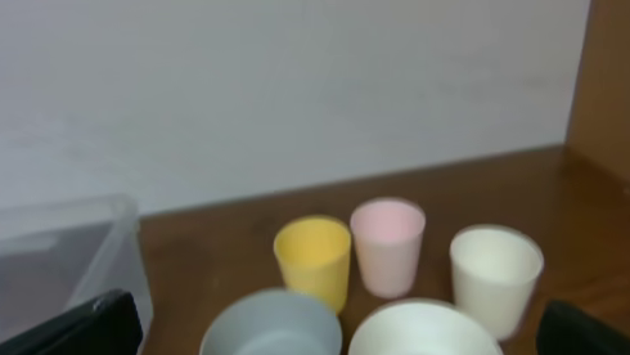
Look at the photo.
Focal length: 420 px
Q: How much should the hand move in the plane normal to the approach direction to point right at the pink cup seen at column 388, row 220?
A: 60 mm right, 162 mm down
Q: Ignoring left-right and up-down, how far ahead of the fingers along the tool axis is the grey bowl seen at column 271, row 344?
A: 222 mm
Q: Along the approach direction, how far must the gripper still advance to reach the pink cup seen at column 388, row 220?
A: 323 mm
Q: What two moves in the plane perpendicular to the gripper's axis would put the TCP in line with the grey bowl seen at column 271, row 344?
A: 58 mm left, 239 mm down
